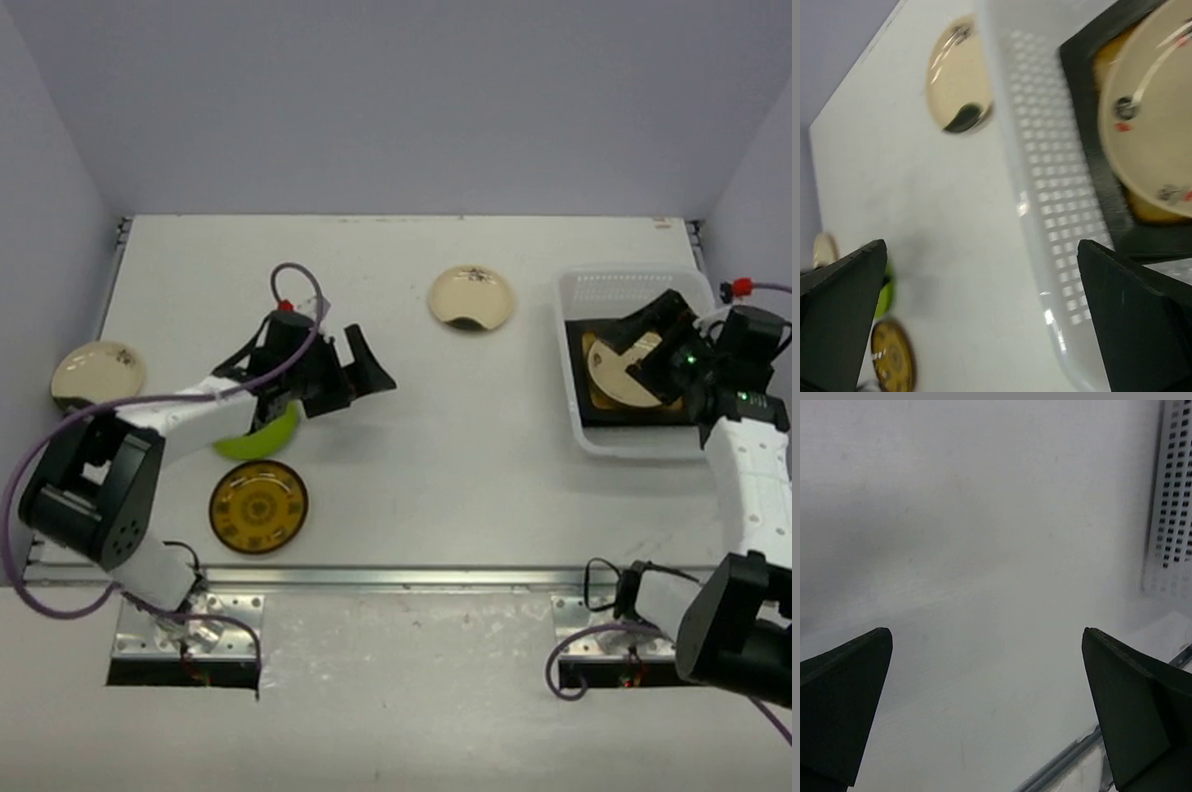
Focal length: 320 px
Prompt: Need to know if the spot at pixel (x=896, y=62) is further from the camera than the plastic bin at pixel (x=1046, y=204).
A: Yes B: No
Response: A

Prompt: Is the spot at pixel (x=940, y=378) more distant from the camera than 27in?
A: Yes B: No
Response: B

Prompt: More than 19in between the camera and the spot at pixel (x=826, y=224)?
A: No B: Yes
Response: B

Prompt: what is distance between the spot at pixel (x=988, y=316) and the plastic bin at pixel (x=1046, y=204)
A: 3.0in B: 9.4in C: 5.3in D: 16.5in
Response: B

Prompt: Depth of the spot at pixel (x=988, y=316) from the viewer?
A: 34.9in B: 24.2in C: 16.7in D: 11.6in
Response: C

